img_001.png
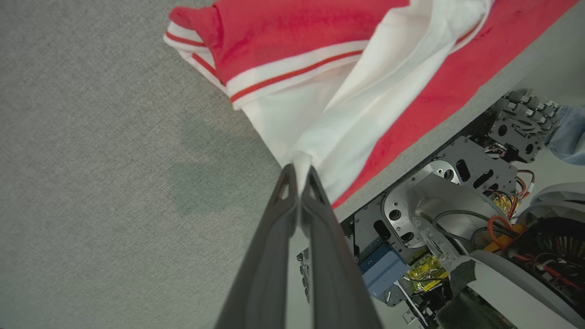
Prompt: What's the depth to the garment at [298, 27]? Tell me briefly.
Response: 146 mm.

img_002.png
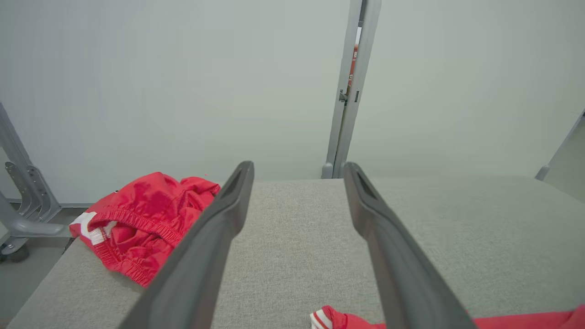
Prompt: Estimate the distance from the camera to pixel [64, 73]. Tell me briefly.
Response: Roughly 573 mm from the viewpoint.

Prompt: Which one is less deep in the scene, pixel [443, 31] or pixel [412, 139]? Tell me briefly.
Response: Pixel [443, 31], I think.

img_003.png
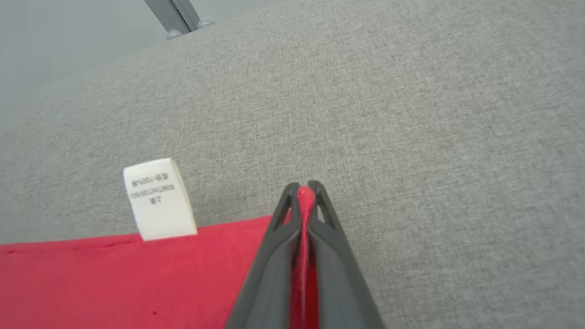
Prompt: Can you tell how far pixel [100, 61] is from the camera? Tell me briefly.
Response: That's 583 mm.

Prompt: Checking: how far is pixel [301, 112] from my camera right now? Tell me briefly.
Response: 159 mm, roughly.

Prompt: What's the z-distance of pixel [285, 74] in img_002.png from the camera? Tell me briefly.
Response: I'd estimate 646 mm.

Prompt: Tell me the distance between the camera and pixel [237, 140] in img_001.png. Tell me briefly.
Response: It's roughly 171 mm from the lens.

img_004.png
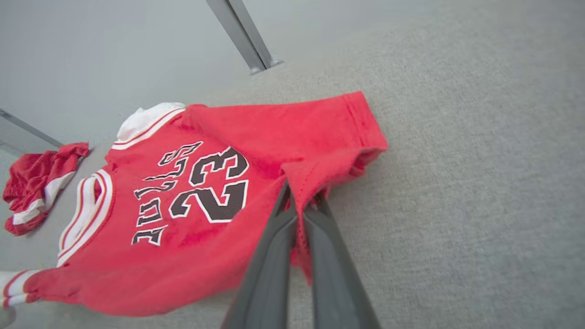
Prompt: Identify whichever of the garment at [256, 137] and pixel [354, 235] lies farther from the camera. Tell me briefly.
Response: The garment at [256, 137] is deeper.

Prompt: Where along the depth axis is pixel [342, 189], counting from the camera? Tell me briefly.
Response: About 186 mm.

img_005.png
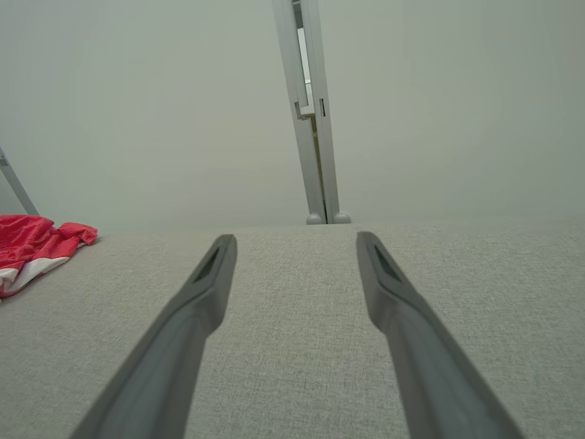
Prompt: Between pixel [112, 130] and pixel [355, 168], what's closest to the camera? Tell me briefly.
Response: Looks like pixel [355, 168].

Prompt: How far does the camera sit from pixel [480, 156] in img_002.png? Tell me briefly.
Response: Looks like 880 mm.

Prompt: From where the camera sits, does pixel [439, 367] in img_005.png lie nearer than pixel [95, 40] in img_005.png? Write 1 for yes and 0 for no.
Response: 1

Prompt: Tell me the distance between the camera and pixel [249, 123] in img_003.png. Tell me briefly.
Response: Approximately 165 mm.

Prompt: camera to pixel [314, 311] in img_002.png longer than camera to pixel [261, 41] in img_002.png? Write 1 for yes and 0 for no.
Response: 0

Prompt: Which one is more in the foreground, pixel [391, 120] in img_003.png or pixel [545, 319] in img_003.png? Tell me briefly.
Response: It's pixel [545, 319] in img_003.png.

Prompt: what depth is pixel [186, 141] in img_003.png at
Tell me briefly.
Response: Around 170 mm.

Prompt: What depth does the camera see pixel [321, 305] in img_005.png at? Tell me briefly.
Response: Roughly 277 mm.

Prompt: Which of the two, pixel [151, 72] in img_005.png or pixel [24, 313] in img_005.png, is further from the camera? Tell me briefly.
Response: Pixel [151, 72] in img_005.png.

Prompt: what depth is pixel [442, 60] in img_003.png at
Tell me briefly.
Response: Around 155 mm.

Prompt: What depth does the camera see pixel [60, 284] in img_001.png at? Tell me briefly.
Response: Roughly 183 mm from the viewpoint.

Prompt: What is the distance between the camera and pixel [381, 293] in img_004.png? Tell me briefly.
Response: It's about 141 mm away.

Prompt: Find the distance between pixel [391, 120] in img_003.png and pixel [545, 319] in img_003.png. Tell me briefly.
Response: Close to 101 mm.

